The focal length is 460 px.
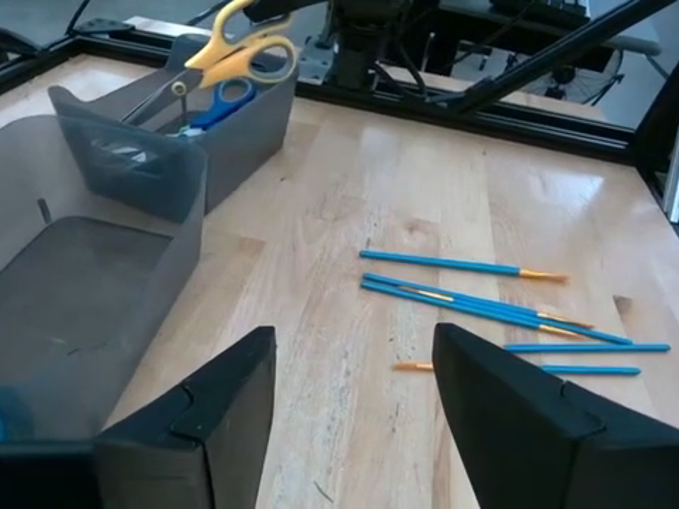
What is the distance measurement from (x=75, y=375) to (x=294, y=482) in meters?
0.119

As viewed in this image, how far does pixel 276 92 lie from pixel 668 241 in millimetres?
392

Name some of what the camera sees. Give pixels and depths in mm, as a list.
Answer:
- blue handle (224, 101): 420 mm

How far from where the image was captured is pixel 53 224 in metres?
0.336

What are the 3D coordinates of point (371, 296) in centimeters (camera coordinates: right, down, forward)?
(2.2, 3.1, 33.8)

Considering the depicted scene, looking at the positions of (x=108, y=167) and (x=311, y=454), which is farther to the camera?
(x=108, y=167)

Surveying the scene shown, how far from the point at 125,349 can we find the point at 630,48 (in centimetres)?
82.1

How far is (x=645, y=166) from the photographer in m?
0.553

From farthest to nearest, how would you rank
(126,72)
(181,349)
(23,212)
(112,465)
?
(126,72) → (23,212) → (181,349) → (112,465)

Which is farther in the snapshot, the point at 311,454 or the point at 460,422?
the point at 311,454

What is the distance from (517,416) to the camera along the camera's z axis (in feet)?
0.235

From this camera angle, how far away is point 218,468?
0.203ft

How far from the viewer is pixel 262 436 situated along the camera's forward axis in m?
0.088

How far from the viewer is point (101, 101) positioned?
0.380m

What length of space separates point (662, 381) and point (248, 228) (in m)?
0.317

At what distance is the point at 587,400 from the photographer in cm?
6.9

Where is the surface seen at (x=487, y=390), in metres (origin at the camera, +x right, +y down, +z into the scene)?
(0.025, 0.024, 0.081)

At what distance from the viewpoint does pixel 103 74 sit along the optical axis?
549 millimetres
